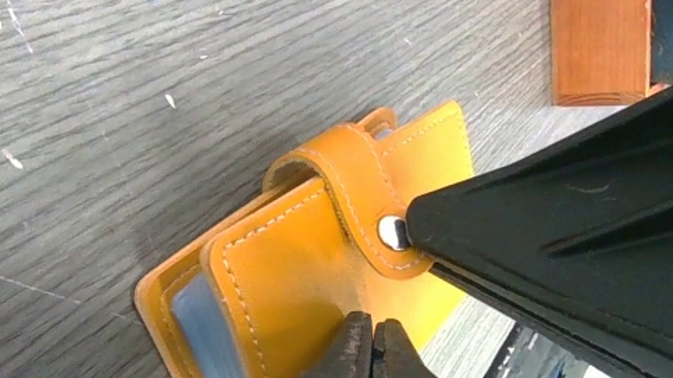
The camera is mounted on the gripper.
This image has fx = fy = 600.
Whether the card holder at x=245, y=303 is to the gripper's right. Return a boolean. false
